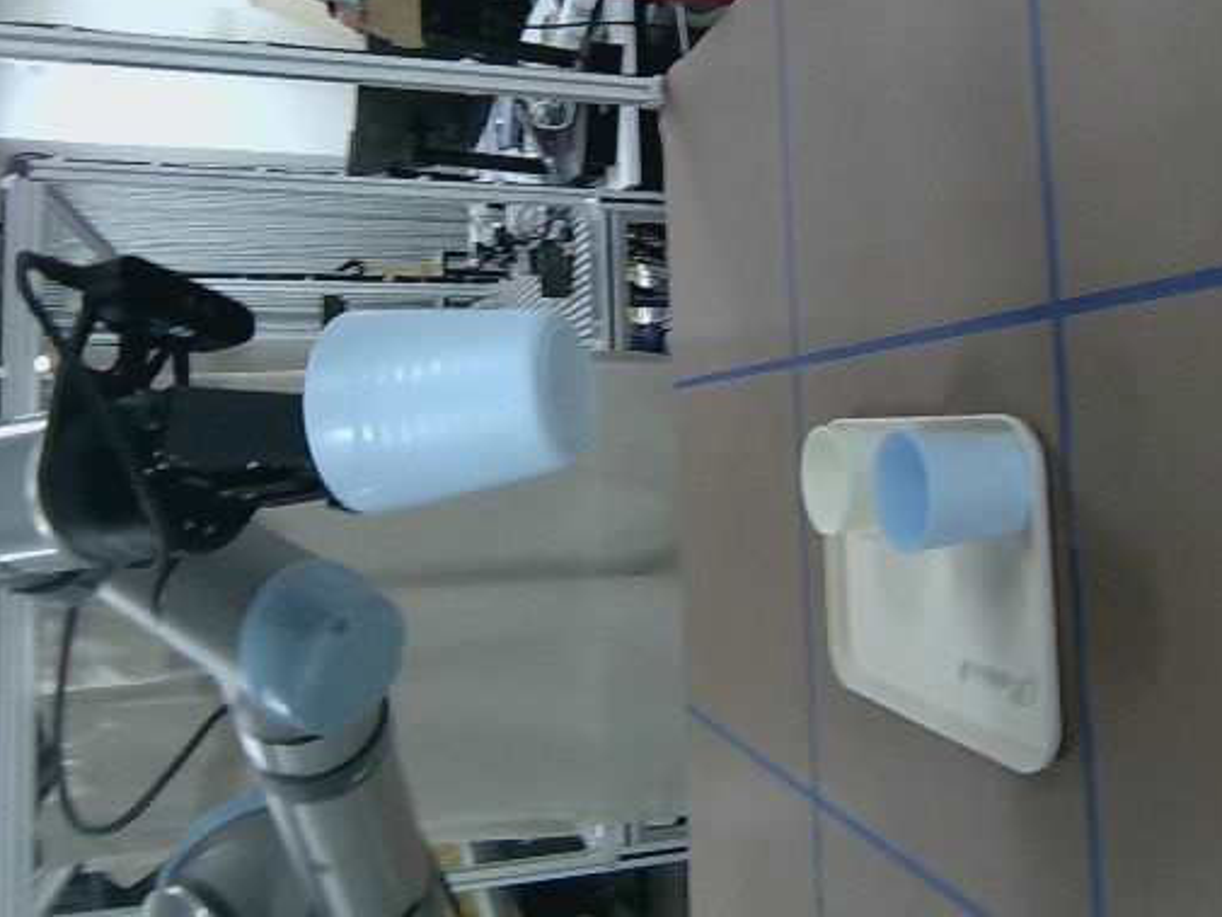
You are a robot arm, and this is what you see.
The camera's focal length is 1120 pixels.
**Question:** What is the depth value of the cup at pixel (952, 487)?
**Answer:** I'd estimate 65.6 centimeters.

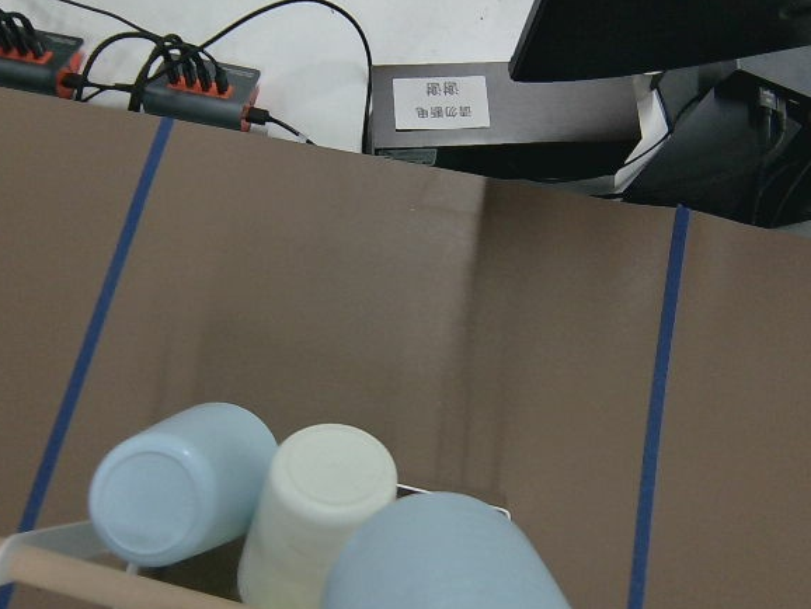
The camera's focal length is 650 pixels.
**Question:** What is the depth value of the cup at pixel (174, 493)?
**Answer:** I'd estimate 27.7 centimeters.

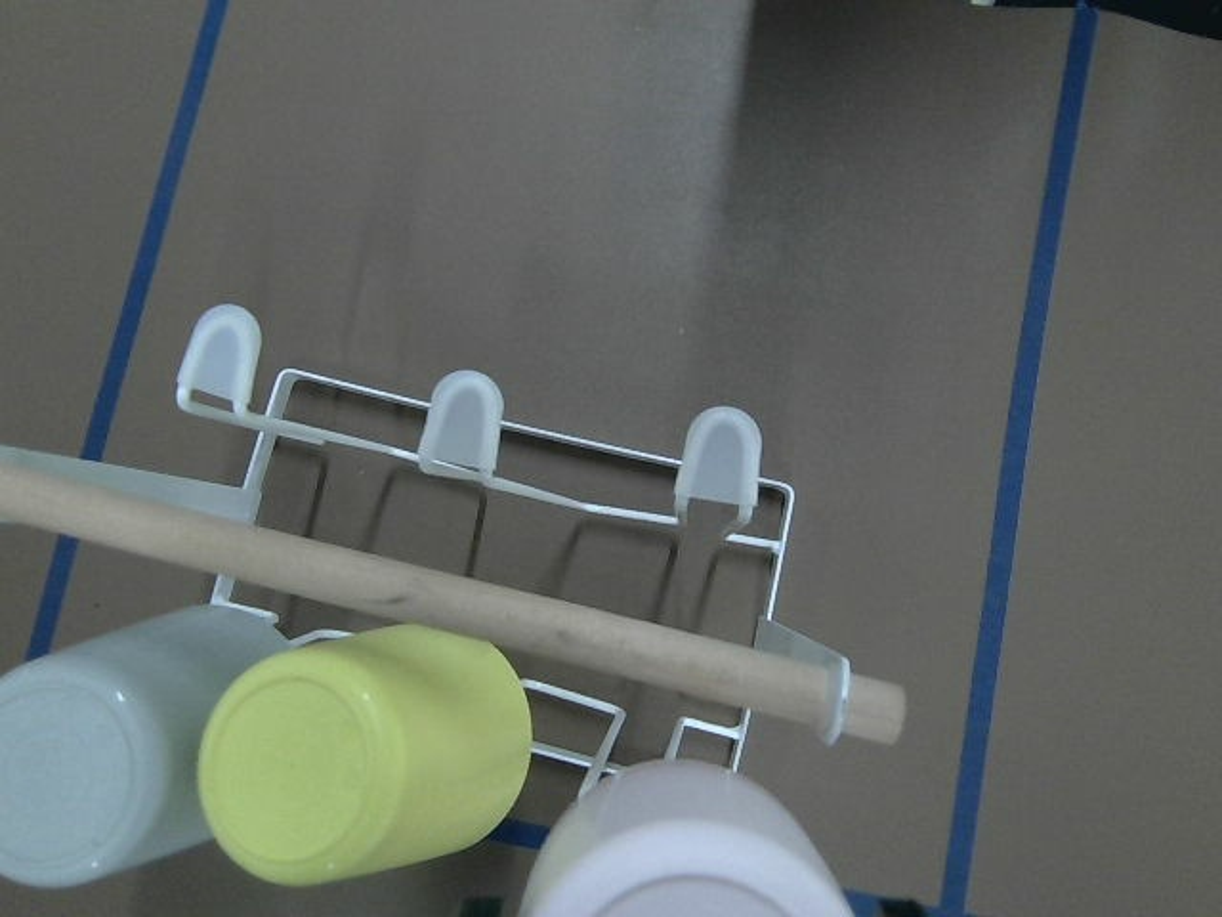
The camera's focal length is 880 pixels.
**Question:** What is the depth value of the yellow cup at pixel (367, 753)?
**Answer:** I'd estimate 21.6 centimeters.

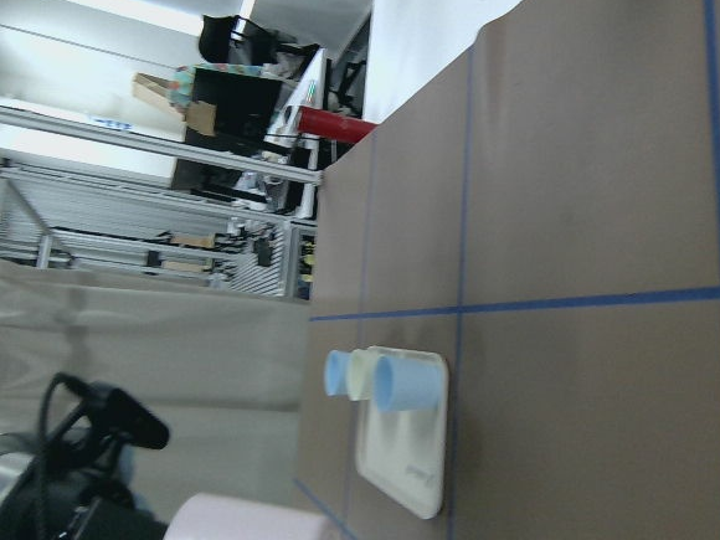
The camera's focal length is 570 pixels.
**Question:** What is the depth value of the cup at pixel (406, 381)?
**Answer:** I'd estimate 75.5 centimeters.

